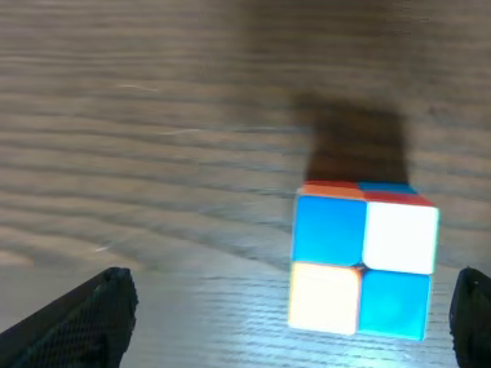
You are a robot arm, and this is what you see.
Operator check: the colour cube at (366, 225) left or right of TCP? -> right
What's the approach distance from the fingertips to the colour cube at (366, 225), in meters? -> around 0.051 m
